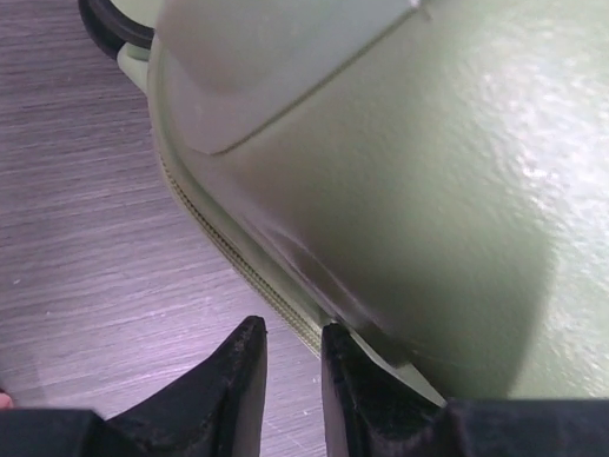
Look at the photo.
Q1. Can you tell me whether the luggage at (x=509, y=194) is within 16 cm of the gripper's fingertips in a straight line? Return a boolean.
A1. True

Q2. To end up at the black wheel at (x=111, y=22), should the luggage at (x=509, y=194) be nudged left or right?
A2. Left.

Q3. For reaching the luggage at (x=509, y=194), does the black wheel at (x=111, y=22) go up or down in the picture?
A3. Down.

